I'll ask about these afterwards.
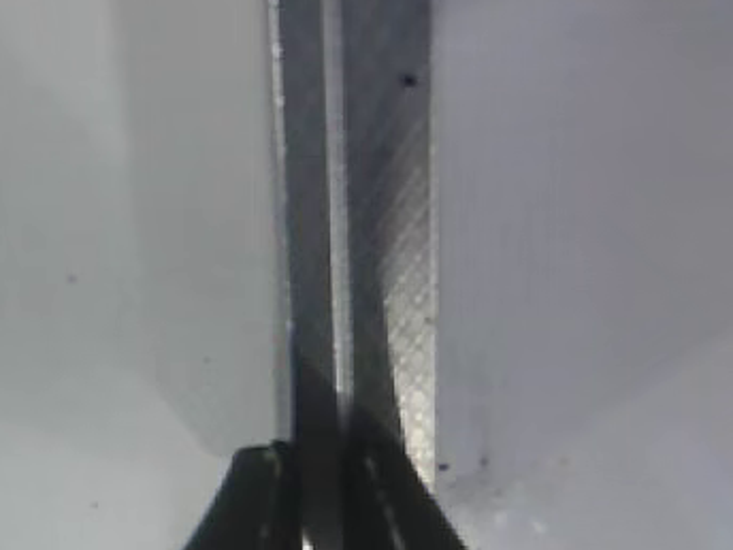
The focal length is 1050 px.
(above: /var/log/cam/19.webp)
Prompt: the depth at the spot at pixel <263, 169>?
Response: 119 mm.

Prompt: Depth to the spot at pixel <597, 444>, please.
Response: 138 mm.

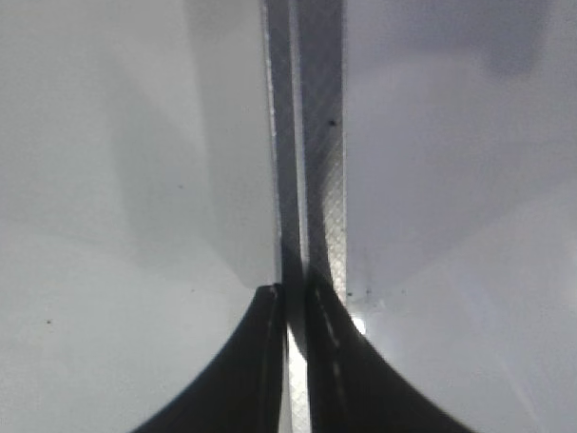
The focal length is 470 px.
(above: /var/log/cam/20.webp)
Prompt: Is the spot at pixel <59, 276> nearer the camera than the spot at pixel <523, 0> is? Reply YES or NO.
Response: NO.

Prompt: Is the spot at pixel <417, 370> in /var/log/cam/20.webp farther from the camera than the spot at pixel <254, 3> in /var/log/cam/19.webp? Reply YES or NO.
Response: YES.

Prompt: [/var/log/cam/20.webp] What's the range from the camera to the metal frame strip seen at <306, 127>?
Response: 115 mm.

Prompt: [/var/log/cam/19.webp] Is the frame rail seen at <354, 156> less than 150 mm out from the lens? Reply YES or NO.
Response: YES.

